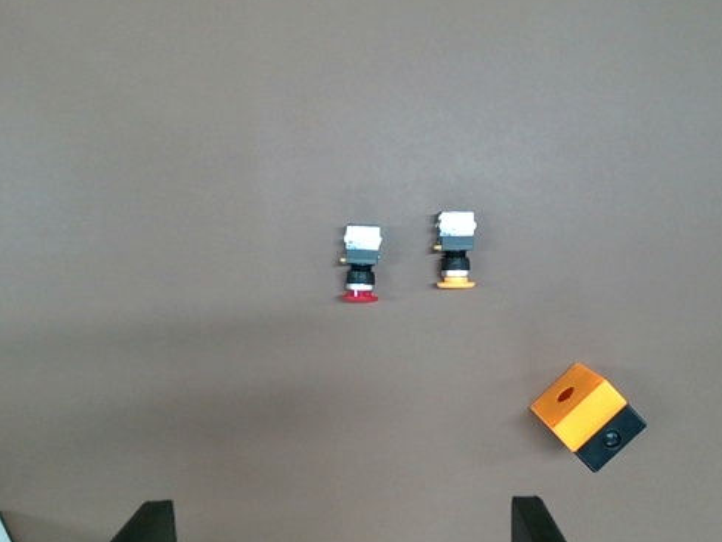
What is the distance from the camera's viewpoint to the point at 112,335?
602mm

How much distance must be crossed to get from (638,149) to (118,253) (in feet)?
1.794

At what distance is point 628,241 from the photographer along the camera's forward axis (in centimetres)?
59.5

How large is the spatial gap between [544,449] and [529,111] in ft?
1.189

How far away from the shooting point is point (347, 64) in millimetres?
579

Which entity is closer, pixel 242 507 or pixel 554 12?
pixel 554 12

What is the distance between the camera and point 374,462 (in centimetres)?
61.5

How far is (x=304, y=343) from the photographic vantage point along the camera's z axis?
604 millimetres

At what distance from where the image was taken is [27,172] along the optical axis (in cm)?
58.8

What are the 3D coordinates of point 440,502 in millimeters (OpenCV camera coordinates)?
(89, 258, 620)

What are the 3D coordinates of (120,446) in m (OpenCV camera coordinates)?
(-0.258, 0.189, 0.611)

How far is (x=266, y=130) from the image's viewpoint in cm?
58.5

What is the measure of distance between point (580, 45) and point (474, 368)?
34.9cm

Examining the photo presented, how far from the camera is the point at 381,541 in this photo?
0.623 metres

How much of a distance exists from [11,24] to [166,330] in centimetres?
33.2

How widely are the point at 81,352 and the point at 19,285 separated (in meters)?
0.091

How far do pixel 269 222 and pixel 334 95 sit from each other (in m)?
0.143

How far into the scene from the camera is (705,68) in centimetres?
58.0

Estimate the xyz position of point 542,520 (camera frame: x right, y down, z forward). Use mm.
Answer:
(42, 58, 128)

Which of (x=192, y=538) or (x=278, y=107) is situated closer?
(x=278, y=107)
